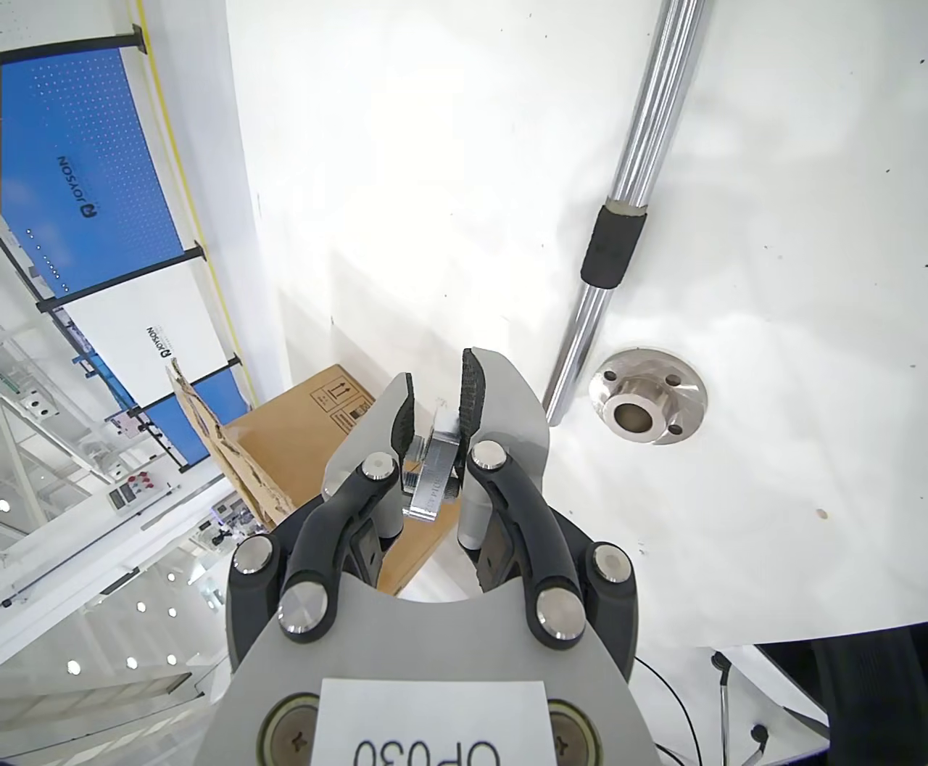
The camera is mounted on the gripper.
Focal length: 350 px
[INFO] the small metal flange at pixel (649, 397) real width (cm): 5.6
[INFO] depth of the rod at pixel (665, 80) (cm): 10.5
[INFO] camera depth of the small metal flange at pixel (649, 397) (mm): 164
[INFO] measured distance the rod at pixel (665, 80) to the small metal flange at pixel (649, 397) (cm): 12.7
